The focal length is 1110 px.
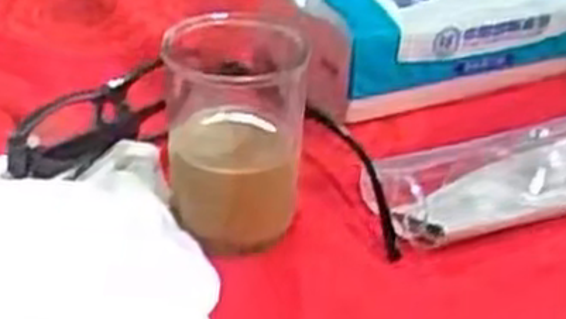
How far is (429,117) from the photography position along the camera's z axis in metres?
0.521

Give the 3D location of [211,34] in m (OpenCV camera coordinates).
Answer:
(-0.028, -0.048, 0.429)

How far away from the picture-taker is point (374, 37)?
478 millimetres

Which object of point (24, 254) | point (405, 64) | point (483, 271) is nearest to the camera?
point (24, 254)

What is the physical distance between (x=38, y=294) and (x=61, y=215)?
36 mm

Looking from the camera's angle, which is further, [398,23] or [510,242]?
[398,23]

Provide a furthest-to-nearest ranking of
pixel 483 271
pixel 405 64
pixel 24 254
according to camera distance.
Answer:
pixel 405 64
pixel 483 271
pixel 24 254

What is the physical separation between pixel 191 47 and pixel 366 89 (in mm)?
93

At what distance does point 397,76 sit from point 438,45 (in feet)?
0.075

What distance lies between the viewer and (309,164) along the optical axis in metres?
0.466

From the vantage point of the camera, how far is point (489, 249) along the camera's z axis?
0.430 metres

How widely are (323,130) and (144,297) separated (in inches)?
5.29

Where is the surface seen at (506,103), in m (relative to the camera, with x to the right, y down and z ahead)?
(0.109, -0.027, 0.535)

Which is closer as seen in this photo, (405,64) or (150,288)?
(150,288)

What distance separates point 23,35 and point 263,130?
0.191m

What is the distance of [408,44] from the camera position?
18.87 inches

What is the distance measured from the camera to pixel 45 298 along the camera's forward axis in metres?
0.355

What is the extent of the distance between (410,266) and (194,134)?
0.098 m

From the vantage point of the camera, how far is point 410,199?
44.2 centimetres

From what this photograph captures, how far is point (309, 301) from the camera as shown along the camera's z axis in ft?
1.341

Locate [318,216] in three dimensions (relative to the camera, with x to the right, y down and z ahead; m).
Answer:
(0.014, 0.023, 0.449)

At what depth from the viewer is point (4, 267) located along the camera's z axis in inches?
14.26
